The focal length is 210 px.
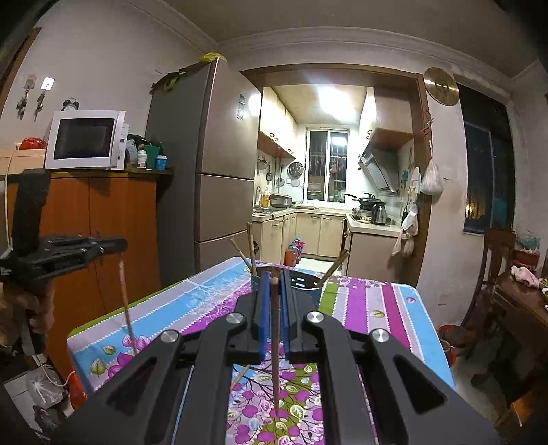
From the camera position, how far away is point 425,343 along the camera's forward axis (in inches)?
13.56

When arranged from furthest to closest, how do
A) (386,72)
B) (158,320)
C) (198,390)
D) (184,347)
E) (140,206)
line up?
1. (386,72)
2. (140,206)
3. (158,320)
4. (184,347)
5. (198,390)

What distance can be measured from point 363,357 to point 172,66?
196.2 centimetres

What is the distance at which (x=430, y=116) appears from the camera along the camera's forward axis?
1113 millimetres

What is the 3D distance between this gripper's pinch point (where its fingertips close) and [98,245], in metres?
0.20

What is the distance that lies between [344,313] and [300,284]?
0.620 feet

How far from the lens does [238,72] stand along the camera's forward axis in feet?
3.49

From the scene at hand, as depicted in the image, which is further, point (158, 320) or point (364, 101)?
point (364, 101)

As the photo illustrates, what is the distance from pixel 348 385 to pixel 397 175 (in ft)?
8.27

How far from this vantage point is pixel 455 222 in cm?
117.0

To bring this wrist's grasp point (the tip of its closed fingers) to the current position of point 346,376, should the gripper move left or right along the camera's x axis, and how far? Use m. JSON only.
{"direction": "right", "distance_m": 0.020}

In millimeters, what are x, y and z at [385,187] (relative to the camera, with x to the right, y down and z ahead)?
(1367, -481, 2317)

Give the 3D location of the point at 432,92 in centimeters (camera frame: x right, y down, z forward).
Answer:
(126.0, -107.0, 105.7)

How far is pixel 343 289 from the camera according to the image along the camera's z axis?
2.170ft

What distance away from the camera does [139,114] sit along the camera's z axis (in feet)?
3.52

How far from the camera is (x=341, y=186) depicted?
11.753 feet

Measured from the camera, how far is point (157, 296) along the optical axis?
520mm

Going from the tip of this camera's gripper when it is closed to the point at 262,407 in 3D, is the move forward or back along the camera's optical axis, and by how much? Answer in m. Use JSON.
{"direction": "forward", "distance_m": 0.103}

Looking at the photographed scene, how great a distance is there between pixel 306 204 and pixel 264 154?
1133 mm

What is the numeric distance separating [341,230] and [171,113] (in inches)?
107.60

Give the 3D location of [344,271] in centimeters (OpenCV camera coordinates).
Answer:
(66.8, 44.0, 193.7)

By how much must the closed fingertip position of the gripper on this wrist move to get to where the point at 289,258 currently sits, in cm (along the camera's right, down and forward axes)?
(19.2, 41.1, 276.2)

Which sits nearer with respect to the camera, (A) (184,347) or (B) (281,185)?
(A) (184,347)

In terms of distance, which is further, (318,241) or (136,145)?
(318,241)

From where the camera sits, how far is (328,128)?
3.44m

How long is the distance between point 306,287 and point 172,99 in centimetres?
131.6

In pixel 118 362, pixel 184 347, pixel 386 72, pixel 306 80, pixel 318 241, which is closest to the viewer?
pixel 184 347
